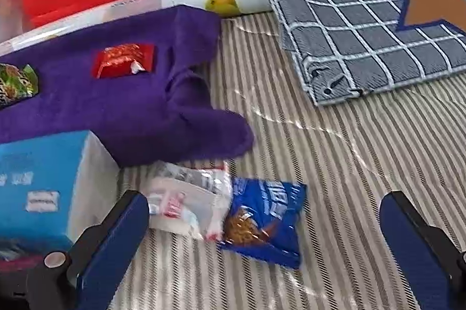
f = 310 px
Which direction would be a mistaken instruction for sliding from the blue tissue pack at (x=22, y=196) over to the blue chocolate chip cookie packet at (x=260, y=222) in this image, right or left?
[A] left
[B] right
[A]
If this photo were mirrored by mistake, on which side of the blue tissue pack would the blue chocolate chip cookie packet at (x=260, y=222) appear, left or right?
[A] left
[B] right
[A]
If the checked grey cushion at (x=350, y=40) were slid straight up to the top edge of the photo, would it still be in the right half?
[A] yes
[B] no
[A]
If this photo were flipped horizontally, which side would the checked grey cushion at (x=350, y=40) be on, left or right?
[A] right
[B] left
[B]
